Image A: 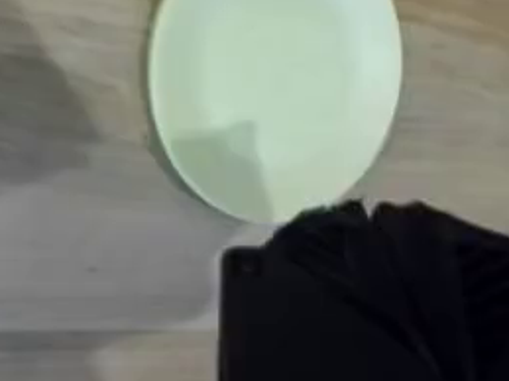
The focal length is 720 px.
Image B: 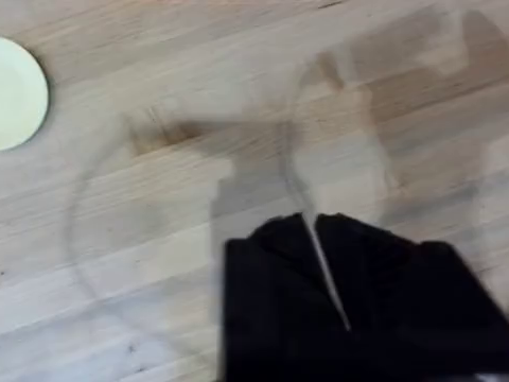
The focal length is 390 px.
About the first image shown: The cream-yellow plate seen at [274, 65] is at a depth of 27.4 cm.
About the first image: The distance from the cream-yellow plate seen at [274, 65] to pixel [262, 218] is 6.0 cm.
